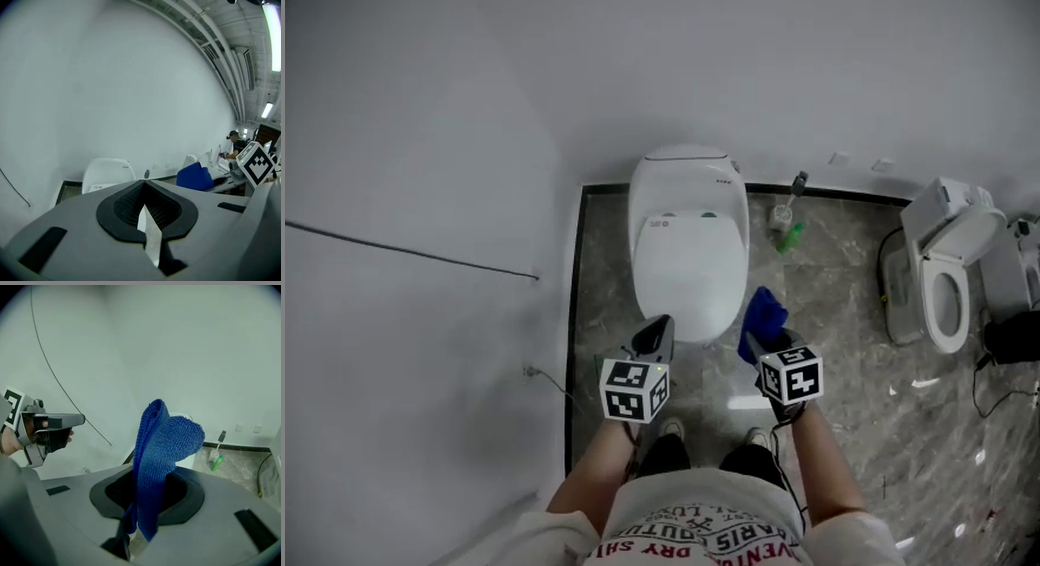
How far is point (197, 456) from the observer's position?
0.849 metres

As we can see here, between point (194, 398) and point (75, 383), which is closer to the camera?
point (75, 383)

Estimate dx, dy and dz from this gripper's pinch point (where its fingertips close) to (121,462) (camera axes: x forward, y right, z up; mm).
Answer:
(881, -253, -412)

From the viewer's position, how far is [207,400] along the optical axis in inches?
24.99

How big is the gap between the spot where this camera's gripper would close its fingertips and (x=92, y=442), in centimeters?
74.9

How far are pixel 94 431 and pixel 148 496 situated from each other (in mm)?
778

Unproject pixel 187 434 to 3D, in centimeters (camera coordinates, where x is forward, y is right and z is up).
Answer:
(6.5, 4.1, -0.8)

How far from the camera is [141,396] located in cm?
100.5

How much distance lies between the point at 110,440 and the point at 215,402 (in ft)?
3.734

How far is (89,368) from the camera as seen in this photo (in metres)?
0.588

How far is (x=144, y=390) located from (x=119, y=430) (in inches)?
21.99

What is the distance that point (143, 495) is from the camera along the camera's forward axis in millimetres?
64

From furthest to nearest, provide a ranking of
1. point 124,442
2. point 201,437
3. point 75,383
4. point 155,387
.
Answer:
point 124,442 > point 155,387 > point 75,383 > point 201,437

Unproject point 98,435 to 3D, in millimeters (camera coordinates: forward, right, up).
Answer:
(743, -400, -95)

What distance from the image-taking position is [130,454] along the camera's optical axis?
3.664ft

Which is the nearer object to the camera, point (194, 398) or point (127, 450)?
point (194, 398)

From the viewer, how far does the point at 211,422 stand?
0.719m

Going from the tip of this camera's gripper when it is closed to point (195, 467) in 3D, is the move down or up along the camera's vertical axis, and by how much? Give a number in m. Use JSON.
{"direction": "down", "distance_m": 0.441}

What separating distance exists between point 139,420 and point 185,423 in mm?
1183

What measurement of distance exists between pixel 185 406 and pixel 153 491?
35.71 inches

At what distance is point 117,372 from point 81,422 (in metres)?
0.907

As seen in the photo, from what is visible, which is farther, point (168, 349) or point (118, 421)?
point (118, 421)

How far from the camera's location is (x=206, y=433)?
0.817 m

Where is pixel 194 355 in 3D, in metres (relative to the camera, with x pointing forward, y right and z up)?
(0.472, 0.434, 0.591)

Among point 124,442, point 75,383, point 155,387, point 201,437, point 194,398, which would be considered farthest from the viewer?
point 124,442

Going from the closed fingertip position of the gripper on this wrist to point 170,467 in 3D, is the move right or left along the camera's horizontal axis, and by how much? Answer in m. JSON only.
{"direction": "right", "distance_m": 0.022}

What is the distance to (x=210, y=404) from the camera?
643 mm
